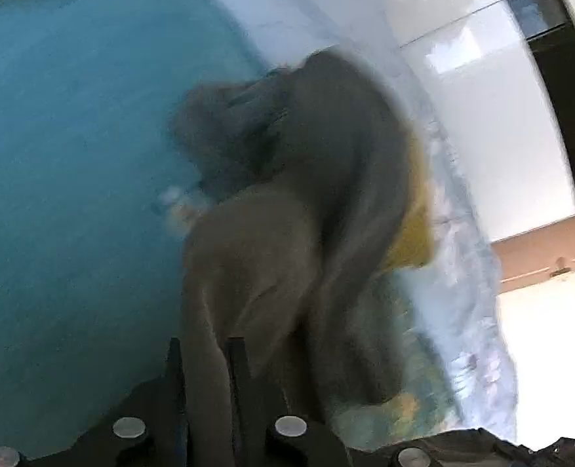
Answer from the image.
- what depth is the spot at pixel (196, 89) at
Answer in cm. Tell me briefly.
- Close to 36.8 centimetres.
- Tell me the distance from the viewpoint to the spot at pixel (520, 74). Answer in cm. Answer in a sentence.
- The spot at pixel (520, 74) sits about 140.8 centimetres away.
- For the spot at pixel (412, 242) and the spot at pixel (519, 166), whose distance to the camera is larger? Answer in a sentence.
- I'd go with the spot at pixel (519, 166).
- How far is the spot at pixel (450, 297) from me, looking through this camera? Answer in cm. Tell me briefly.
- Approximately 70.2 centimetres.
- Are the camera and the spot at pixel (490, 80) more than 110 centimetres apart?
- yes
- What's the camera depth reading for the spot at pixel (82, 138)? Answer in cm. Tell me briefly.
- Close to 25.0 centimetres.
